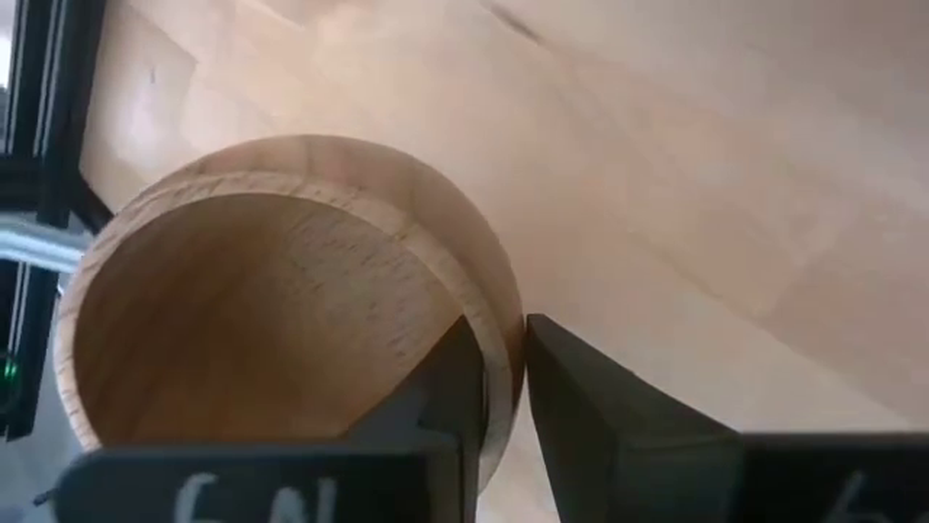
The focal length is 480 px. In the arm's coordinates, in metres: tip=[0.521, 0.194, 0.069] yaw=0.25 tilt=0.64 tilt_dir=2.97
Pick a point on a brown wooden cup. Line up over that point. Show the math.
Brown wooden cup: at (277, 311)
Spot straight below the gripper: (612, 292)
Error right in the image ~ -0.060 m
Error up in the image ~ 0.003 m
Image right, in the arm's axes = (cos(yaw), sin(yaw)) = (cos(0.25), sin(0.25)) = (0.969, 0.247)
Image up, in the arm's axes = (-sin(yaw), cos(yaw)) = (-0.247, 0.969)
Move = error right * image right + error up * image up = -0.060 * (0.969, 0.247) + 0.003 * (-0.247, 0.969) = (-0.059, -0.012) m
New position = tip + move = (0.521, 0.194) + (-0.059, -0.012) = (0.462, 0.182) m
Length of the move = sqrt((-0.059)**2 + (-0.012)**2) = 0.060 m
Lined up to begin with (within 0.02 m)? 0.060 >= 0.02, so no
